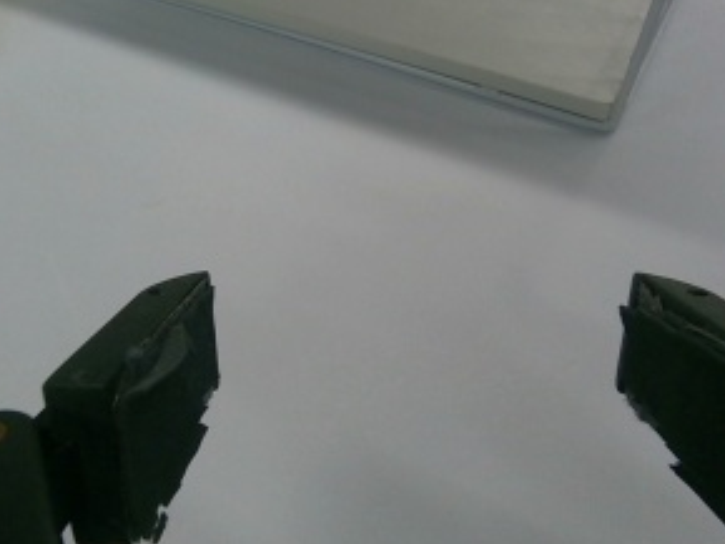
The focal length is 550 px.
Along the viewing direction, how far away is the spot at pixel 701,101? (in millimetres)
Roughly 246 mm from the viewpoint.

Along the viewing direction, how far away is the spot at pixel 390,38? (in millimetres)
Roughly 272 mm from the viewpoint.

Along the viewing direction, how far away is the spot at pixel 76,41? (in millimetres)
Roughly 324 mm from the viewpoint.

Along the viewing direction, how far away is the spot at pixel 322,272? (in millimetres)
Roughly 216 mm from the viewpoint.

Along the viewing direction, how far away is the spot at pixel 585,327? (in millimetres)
Roughly 192 mm from the viewpoint.

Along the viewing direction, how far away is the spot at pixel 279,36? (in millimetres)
Roughly 308 mm from the viewpoint.

